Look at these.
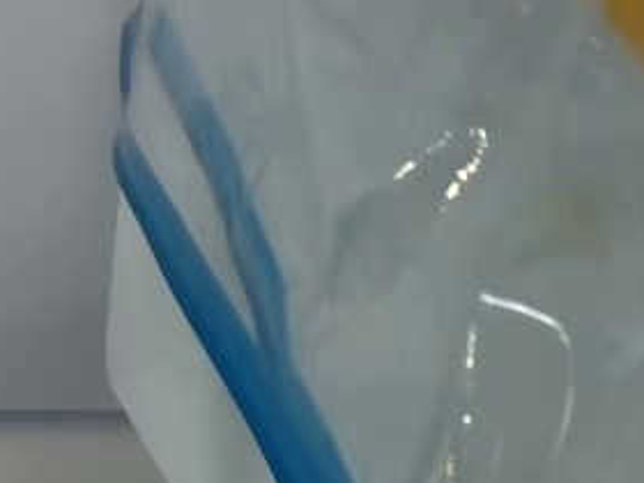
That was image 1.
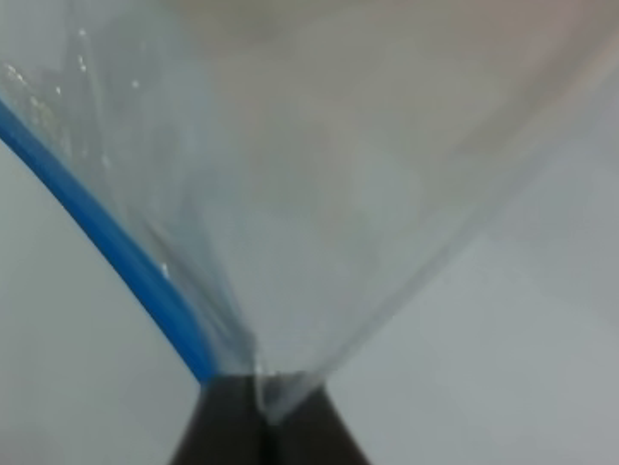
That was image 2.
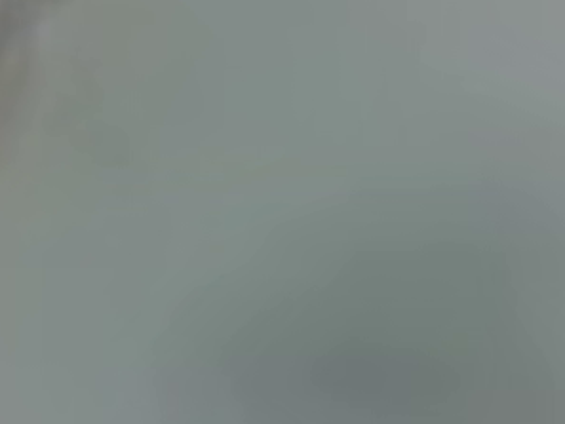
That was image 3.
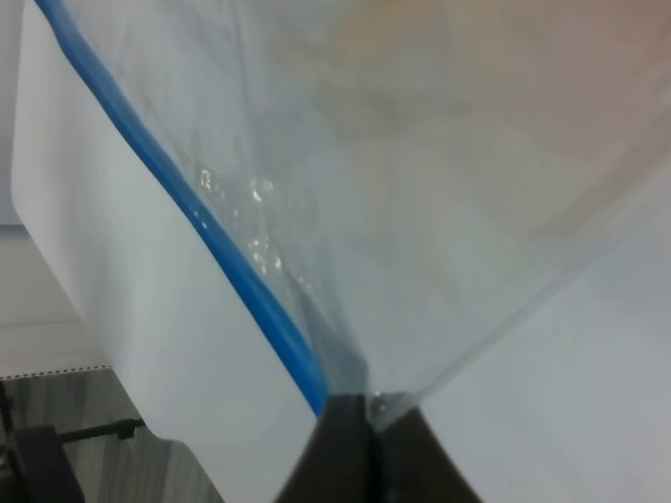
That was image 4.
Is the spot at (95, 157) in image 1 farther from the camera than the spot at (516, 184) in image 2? yes
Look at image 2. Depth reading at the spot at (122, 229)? 31.7 centimeters
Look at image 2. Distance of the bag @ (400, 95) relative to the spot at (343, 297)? 5.0 centimeters
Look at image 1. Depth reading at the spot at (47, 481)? 120.4 centimeters
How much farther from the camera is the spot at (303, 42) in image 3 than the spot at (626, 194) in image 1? 25.4 centimeters
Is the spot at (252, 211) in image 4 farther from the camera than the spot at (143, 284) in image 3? no
